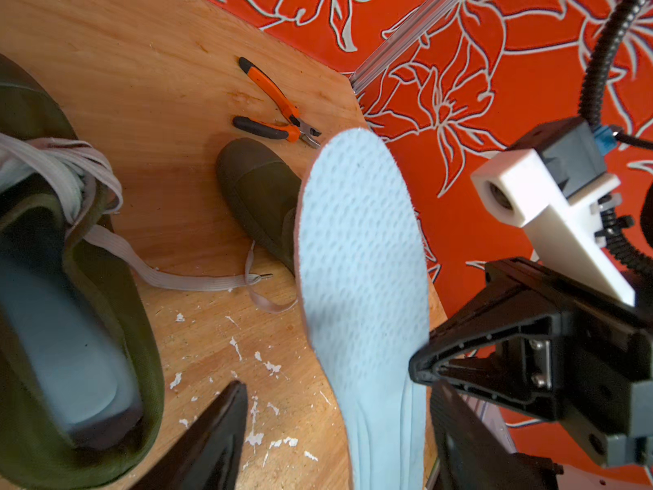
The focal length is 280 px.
What side-to-side motion aligns the claw with the dark green shoe @ (x=257, y=181)? -> left: 86 mm
Where does the seated insole @ (x=81, y=368) sit, left or right, with respect to the gripper? -> left
